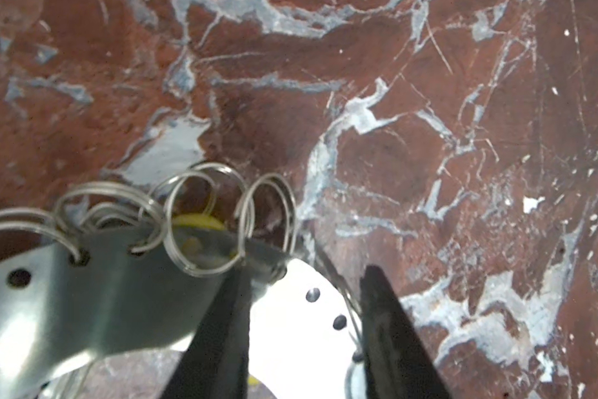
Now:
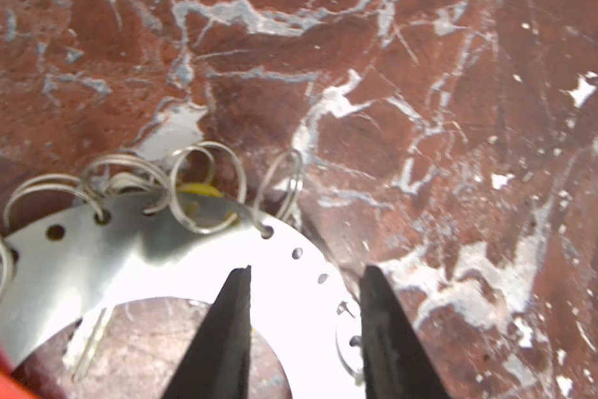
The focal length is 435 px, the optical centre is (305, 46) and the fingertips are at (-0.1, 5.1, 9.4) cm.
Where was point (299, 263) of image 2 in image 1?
[314, 306]
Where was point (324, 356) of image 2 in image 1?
out of view
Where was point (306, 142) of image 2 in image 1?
[324, 162]
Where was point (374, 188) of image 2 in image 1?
[397, 214]
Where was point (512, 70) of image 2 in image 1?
[550, 81]
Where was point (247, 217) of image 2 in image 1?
[256, 255]
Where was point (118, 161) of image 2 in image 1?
[100, 190]
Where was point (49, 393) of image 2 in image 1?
out of view
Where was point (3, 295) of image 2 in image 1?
out of view
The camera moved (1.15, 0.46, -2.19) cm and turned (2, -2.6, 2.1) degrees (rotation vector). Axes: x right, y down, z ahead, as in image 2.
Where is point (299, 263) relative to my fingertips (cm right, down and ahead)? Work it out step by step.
Same point in image 1: (314, 306)
Lens distortion: small
With the camera's turn undone = (314, 306) rotated by (-2, 2.6, -2.1) degrees = (344, 327)
Disparity in y = 327 − 263 = 64 px
Pixels from centre = 327 − 46 = 281 px
Depth = (focal length × move down − pixels from centre × move ahead) ÷ disparity = (435 × 0.46 − 281 × (-2.19)) ÷ 64 = (200.1 − (-615.39)) ÷ 64 = 815.49 ÷ 64 = 12.7 cm
Right of the camera ≈ -0.2 cm
Down from the camera ≈ 5.9 cm
From the fingertips = (right, down, depth) − fingertips = (-0.2, 5.9, 12.7) − (-0.1, 5.1, 9.4) = (-0.1, 0.8, 3.3) cm
Between the fingers? no
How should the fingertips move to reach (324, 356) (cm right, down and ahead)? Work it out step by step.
Same point in image 1: out of view, so can't triangulate
Depth ≈ 13.4 cm
Right of the camera ≈ 0.6 cm
Down from the camera ≈ 8.9 cm
From the fingertips = (right, down, depth) − fingertips = (0.6, 8.9, 13.4) − (-0.1, 5.1, 9.4) = (0.7, 3.8, 4.0) cm
Between the fingers? no
